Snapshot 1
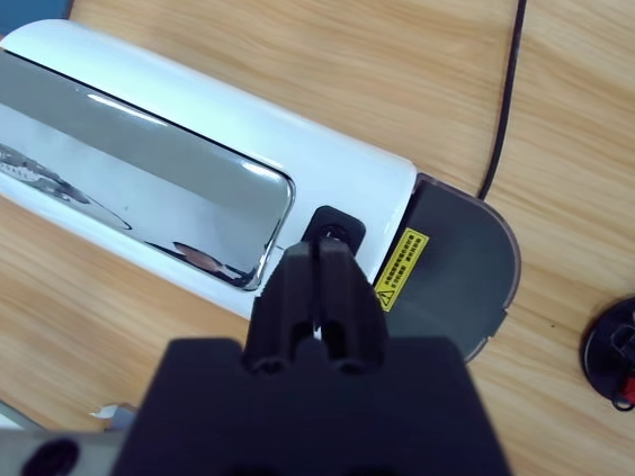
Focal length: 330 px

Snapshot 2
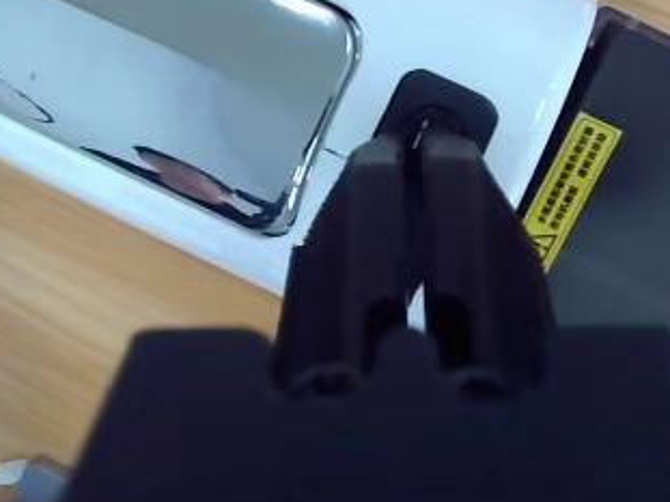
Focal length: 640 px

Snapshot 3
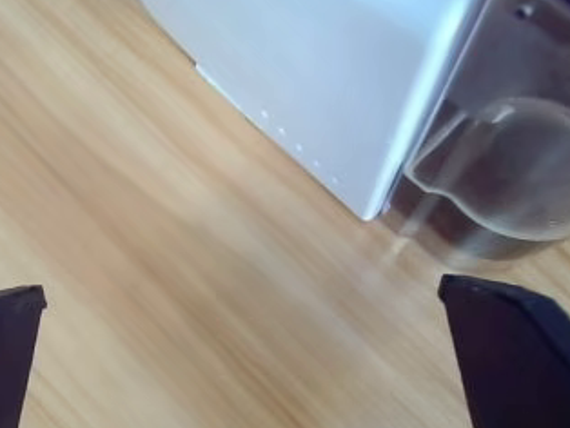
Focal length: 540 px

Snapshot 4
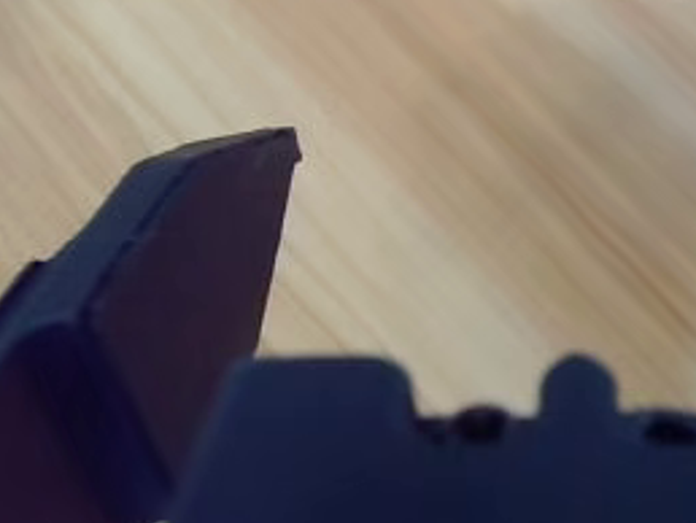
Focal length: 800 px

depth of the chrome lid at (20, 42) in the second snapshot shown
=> 13.8 cm.
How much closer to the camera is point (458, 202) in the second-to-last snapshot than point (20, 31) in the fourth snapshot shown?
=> 12.7 cm.
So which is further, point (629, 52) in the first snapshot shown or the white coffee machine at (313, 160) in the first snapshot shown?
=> Point (629, 52) in the first snapshot shown.
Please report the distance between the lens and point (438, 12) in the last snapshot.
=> 27.1 cm.
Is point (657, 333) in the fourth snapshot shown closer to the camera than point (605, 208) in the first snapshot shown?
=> Yes.
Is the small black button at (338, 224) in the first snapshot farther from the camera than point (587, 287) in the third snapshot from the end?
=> No.
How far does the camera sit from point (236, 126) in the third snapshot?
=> 29.6 cm.
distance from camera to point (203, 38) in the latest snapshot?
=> 30.4 cm.
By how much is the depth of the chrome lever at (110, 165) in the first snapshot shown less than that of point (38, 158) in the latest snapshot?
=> 19.4 cm.
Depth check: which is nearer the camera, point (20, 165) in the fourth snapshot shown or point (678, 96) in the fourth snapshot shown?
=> Point (678, 96) in the fourth snapshot shown.
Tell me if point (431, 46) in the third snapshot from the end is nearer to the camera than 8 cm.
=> No.
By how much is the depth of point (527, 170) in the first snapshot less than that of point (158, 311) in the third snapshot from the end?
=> 9.9 cm.
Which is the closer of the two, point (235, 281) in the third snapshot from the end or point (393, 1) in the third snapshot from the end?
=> Point (393, 1) in the third snapshot from the end.
